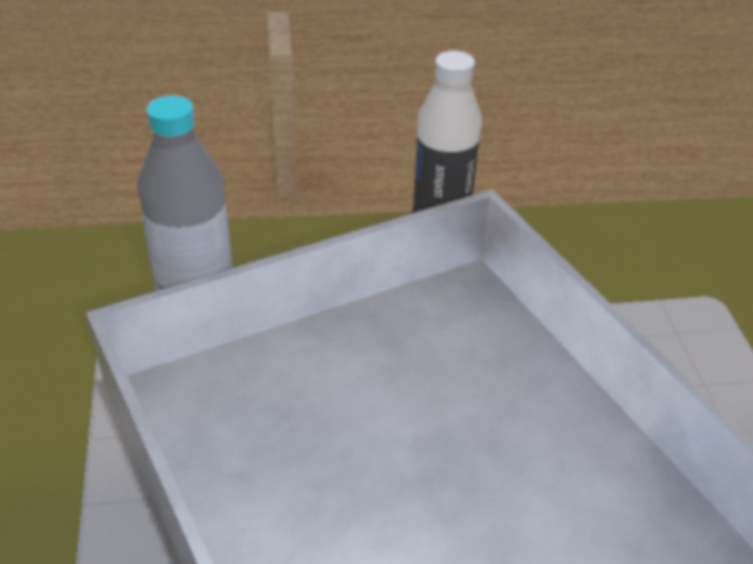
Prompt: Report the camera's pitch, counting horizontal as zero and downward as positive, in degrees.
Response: 41 degrees

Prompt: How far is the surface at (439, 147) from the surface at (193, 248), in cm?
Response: 22 centimeters

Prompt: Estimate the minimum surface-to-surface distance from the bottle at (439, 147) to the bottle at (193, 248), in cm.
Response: 18 centimeters

